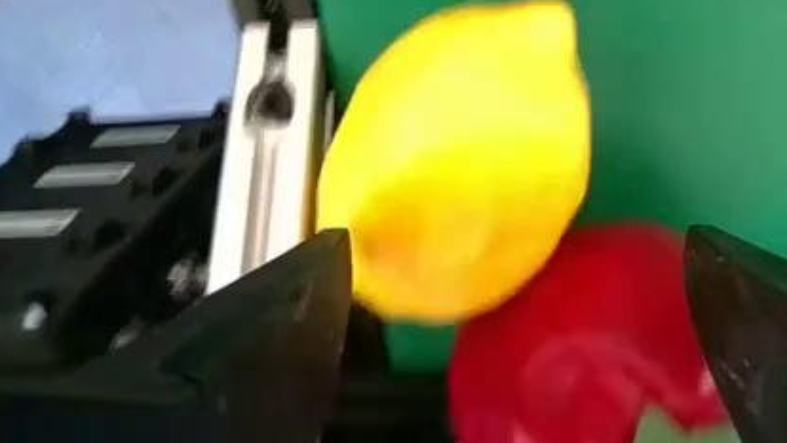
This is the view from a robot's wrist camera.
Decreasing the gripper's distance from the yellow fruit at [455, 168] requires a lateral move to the left.
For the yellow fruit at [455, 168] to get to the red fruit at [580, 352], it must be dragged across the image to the right.
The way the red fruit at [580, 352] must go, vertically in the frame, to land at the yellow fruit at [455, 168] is up.
